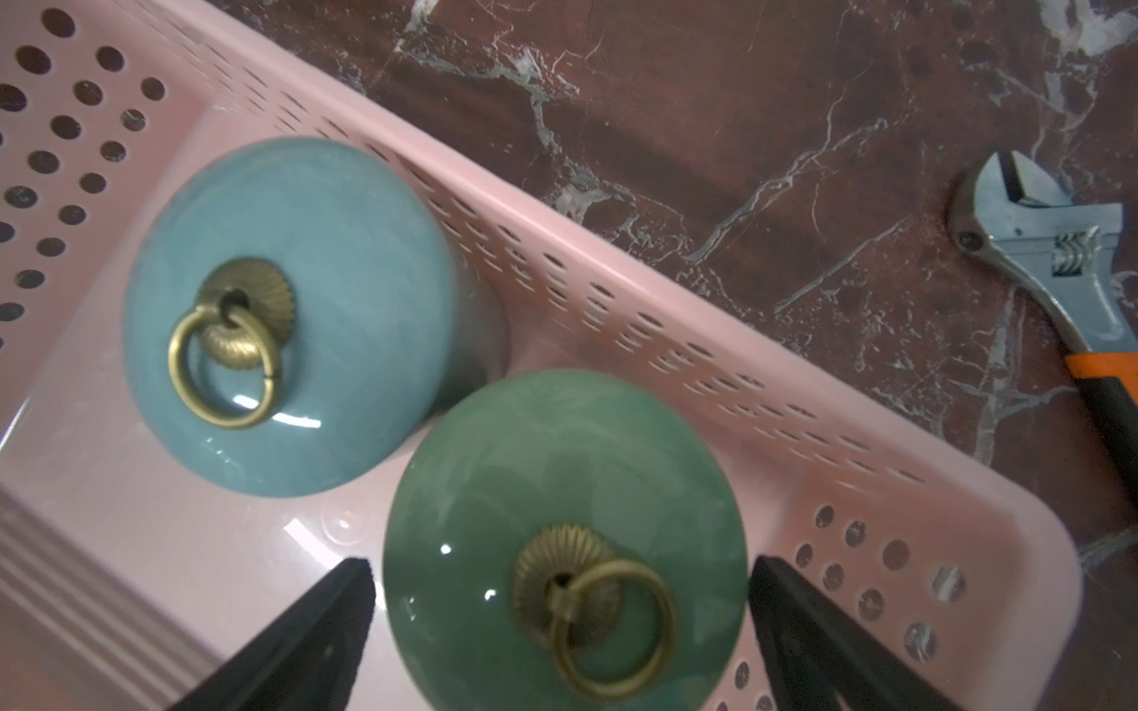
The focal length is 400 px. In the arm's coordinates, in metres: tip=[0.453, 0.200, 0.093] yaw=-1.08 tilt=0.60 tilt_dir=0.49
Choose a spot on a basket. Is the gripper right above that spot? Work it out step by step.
Basket: at (140, 87)
Spot straight below the gripper: (561, 577)
Error right in the image ~ -0.176 m
Error up in the image ~ 0.159 m
Image right, in the arm's axes = (cos(yaw), sin(yaw)) = (cos(-1.08), sin(-1.08)) = (0.471, -0.882)
Image up, in the arm's axes = (-sin(yaw), cos(yaw)) = (0.882, 0.471)
Move = error right * image right + error up * image up = -0.176 * (0.471, -0.882) + 0.159 * (0.882, 0.471) = (0.057, 0.230) m
Goal = tip + move = (0.453, 0.200) + (0.057, 0.230) = (0.510, 0.430) m
Distance to move = sqrt(0.057**2 + 0.230**2) = 0.237 m
Lined up (within 0.02 m)? 0.237 >= 0.02, so no
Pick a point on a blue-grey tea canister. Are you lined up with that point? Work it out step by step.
Blue-grey tea canister: at (314, 322)
Spot straight below the gripper: (561, 577)
Error right in the image ~ -0.052 m
Error up in the image ~ 0.053 m
Image right, in the arm's axes = (cos(yaw), sin(yaw)) = (cos(-1.08), sin(-1.08)) = (0.471, -0.882)
Image up, in the arm's axes = (-sin(yaw), cos(yaw)) = (0.882, 0.471)
Move = error right * image right + error up * image up = -0.052 * (0.471, -0.882) + 0.053 * (0.882, 0.471) = (0.022, 0.071) m
Goal = tip + move = (0.453, 0.200) + (0.022, 0.071) = (0.475, 0.271) m
Distance to move = sqrt(0.022**2 + 0.071**2) = 0.074 m
Lined up (within 0.02 m)? 0.074 >= 0.02, so no
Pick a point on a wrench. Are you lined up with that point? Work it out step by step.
Wrench: at (1029, 201)
Spot straight below the gripper: (561, 577)
Error right in the image ~ 0.190 m
Error up in the image ~ 0.116 m
Image right, in the arm's axes = (cos(yaw), sin(yaw)) = (cos(-1.08), sin(-1.08)) = (0.471, -0.882)
Image up, in the arm's axes = (-sin(yaw), cos(yaw)) = (0.882, 0.471)
Move = error right * image right + error up * image up = 0.190 * (0.471, -0.882) + 0.116 * (0.882, 0.471) = (0.192, -0.113) m
Goal = tip + move = (0.453, 0.200) + (0.192, -0.113) = (0.645, 0.087) m
Distance to move = sqrt(0.192**2 + (-0.113)**2) = 0.223 m
Lined up (within 0.02 m)? 0.223 >= 0.02, so no
